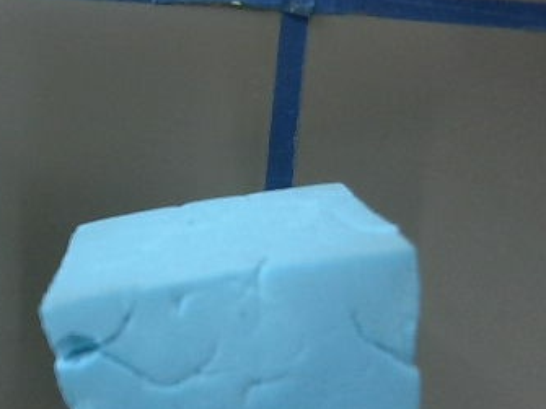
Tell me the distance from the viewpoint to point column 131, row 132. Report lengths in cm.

The camera is 26.3 cm from point column 131, row 132.

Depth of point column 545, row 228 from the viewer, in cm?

I'd say 29.1 cm.

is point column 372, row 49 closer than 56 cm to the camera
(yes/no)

Yes.

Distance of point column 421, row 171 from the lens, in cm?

28.1 cm from the camera.

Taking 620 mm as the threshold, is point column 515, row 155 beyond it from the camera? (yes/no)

No.

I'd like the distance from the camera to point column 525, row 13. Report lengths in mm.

281 mm from the camera.

